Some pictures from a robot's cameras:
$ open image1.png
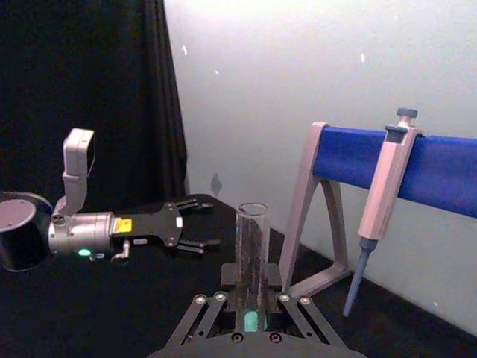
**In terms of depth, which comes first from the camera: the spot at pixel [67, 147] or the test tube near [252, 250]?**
the test tube near [252, 250]

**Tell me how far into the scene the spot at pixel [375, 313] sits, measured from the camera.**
about 422 mm

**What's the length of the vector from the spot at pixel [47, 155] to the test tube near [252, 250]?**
about 930 mm

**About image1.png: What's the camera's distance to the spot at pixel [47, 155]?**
about 863 mm

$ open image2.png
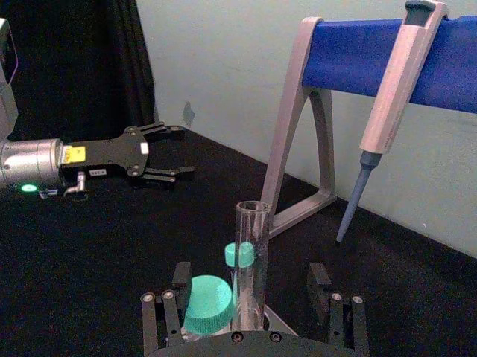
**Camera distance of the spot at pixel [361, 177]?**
about 271 mm

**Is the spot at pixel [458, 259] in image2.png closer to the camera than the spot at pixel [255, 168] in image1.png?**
yes

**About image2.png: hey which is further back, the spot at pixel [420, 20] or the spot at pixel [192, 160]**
the spot at pixel [192, 160]

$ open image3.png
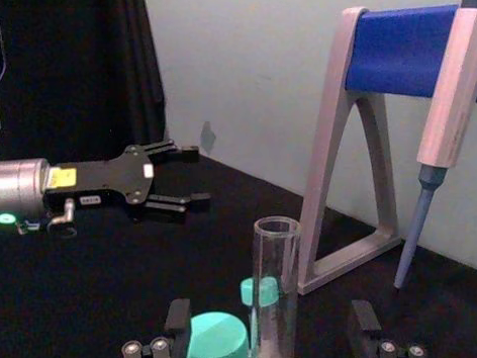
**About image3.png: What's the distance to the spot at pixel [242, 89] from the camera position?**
about 709 mm

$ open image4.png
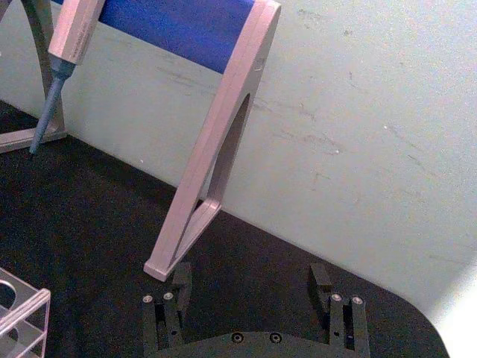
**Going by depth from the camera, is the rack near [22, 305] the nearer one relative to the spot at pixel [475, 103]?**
yes

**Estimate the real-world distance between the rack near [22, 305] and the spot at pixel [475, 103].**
about 442 mm

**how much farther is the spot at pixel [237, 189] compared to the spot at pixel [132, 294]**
about 166 mm

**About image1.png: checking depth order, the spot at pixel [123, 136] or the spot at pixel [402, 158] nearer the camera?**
the spot at pixel [402, 158]

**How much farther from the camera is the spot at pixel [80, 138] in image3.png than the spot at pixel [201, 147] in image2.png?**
256 mm

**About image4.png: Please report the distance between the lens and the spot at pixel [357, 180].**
about 387 mm

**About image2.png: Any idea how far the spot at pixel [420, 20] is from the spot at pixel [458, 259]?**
about 293 mm

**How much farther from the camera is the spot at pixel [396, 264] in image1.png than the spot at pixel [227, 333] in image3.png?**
267 mm

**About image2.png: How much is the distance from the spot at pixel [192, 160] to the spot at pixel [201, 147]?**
about 75 mm

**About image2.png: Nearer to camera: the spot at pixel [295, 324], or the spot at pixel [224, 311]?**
the spot at pixel [224, 311]

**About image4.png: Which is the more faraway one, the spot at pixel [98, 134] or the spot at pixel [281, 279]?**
the spot at pixel [98, 134]

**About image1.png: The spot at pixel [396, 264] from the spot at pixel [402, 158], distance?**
about 244 mm

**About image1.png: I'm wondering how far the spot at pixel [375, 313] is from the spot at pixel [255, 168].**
about 404 mm

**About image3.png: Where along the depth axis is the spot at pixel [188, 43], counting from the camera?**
about 817 mm

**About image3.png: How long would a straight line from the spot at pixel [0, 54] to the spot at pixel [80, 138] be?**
about 683 mm

